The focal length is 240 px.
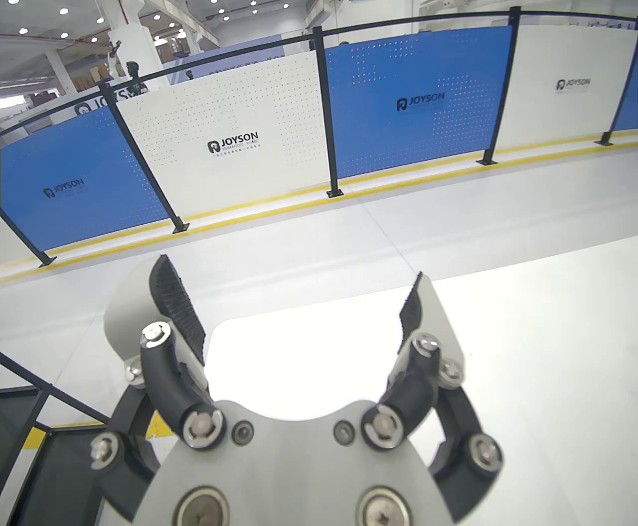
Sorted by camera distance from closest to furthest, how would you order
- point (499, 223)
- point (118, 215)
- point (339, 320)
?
1. point (339, 320)
2. point (499, 223)
3. point (118, 215)

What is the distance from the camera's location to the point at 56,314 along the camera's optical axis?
161.9cm

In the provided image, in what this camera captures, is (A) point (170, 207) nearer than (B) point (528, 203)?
No

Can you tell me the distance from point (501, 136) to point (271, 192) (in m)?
2.14

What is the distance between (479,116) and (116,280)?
10.560 feet

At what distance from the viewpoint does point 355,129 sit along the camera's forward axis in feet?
6.12

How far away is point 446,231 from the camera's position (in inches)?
58.83

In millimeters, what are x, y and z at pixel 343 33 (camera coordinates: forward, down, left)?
(1519, -1569, -280)

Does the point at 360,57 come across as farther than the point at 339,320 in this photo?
Yes

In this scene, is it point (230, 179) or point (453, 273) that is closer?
point (453, 273)

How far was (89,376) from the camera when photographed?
1192 mm

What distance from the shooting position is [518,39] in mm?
1559

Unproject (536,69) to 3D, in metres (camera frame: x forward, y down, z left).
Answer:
(1.695, -1.587, -1.904)

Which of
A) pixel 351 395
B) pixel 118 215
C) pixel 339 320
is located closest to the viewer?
pixel 351 395

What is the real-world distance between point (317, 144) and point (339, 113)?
10.60 inches

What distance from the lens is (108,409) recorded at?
1.04 m

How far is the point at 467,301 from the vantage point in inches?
16.51

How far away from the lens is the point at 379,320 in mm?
427

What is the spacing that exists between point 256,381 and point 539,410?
392 millimetres

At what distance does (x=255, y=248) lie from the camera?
5.759 feet

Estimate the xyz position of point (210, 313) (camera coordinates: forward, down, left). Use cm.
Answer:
(138.4, 27.7, 53.7)

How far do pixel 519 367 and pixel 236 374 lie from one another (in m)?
0.43

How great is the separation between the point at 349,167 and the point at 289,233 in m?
0.83
